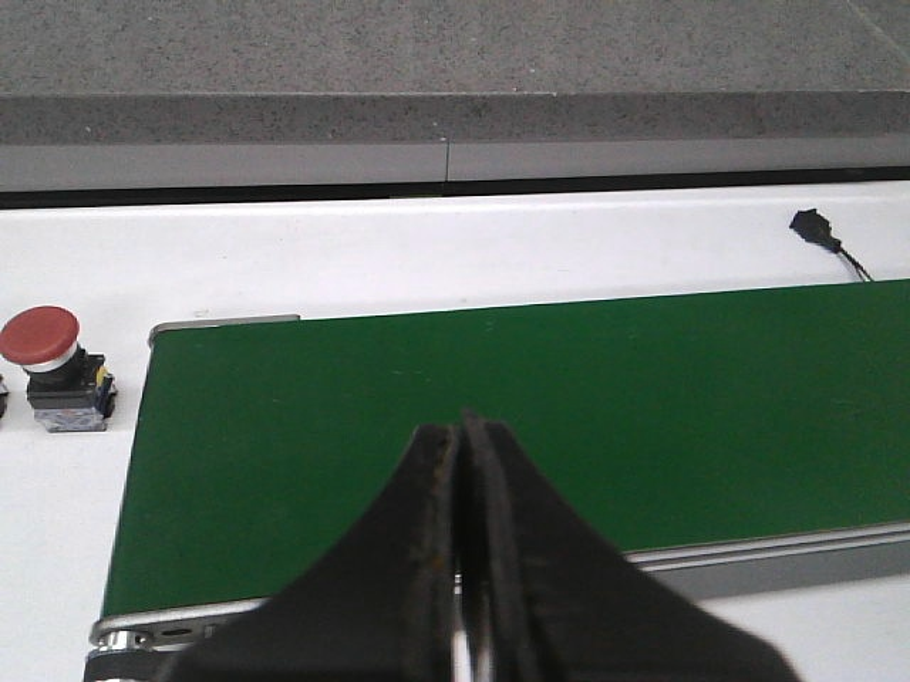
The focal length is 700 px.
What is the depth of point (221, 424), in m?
0.34
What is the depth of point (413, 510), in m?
0.08
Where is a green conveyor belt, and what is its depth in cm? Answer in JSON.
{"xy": [705, 418], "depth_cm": 35.7}
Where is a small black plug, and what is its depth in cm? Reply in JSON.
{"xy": [811, 226], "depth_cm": 55.7}
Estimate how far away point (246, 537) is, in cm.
30.4
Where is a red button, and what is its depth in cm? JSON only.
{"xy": [43, 333], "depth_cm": 36.5}
